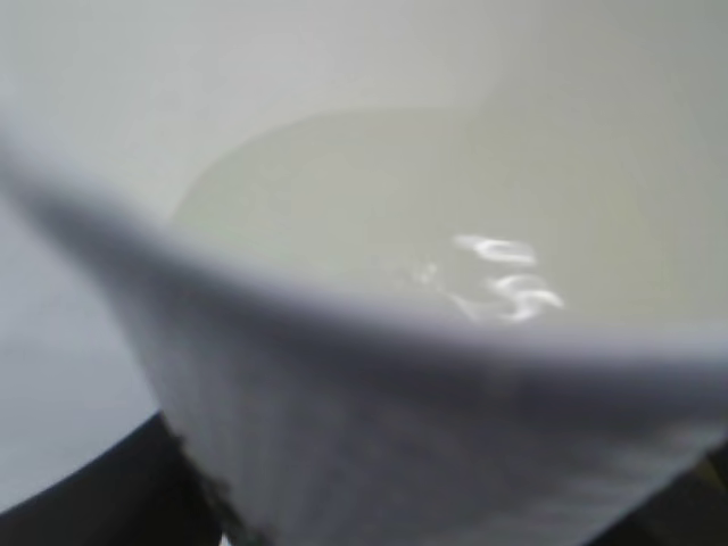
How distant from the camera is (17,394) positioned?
1.054ft

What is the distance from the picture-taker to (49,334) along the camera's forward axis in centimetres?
35.5

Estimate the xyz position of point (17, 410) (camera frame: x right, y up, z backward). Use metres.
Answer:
(-0.195, -0.085, -0.314)

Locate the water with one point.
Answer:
(364, 216)

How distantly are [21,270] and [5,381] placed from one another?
97 mm

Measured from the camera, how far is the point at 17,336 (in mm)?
350

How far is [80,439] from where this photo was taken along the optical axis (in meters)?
0.31

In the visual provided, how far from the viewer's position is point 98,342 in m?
0.36

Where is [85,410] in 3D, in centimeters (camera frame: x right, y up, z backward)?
(-16.1, -8.7, -32.1)

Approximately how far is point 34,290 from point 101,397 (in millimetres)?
104

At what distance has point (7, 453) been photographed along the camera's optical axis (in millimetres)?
295

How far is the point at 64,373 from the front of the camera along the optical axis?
1.104 feet

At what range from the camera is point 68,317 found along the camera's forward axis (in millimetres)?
367

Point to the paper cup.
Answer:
(399, 433)
